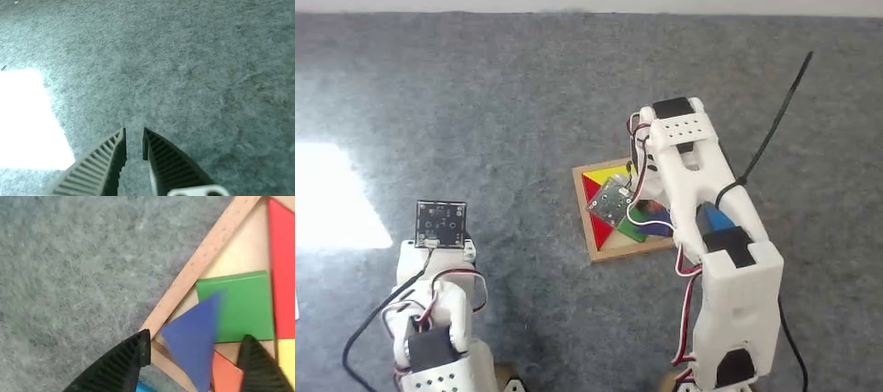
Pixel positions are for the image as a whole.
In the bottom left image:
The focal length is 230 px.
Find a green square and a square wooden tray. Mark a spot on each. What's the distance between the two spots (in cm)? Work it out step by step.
Green square: at (239, 306), depth ≈ 12.8 cm
Square wooden tray: at (204, 255), depth ≈ 12.8 cm
Offset across the image ≈ 3.4 cm
Depth offset = 12.8 − 12.8 = 0.0 cm
Distance = √(offset across the image² + depth offset²) = √(3.4² + 0.0²) = 3.4 cm
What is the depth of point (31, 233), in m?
0.160
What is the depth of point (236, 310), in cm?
12.9
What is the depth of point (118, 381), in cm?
9.3
